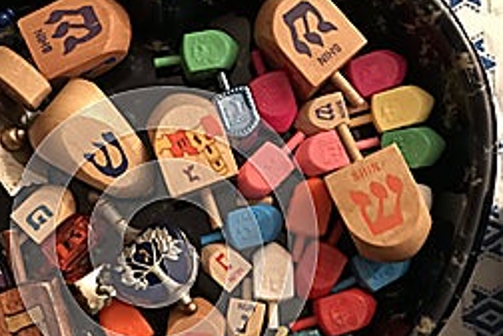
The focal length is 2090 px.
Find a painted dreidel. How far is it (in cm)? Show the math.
Location: (192, 149)
Edges: (174, 95), (218, 227)
Span in pixels = sqrt((218 - 174)^2 + (227 - 95)^2) = 139 px
Real span: about 6.2 cm
Distance from the camera = focal length * real span / span in pixels = 2090 * 6.2 / 139 = 93.2 cm
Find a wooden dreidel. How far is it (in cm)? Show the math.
Location: (380, 203)
Edges: (344, 127), (406, 259)
Span in pixels = sqrt((406 - 344)^2 + (259 - 127)^2) = 146 px
Real span: about 6.3 cm
Distance from the camera = focal length * real span / span in pixels = 2090 * 6.3 / 146 = 90.2 cm
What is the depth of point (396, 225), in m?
0.904
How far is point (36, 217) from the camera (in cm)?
93.3
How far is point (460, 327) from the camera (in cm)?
96.3
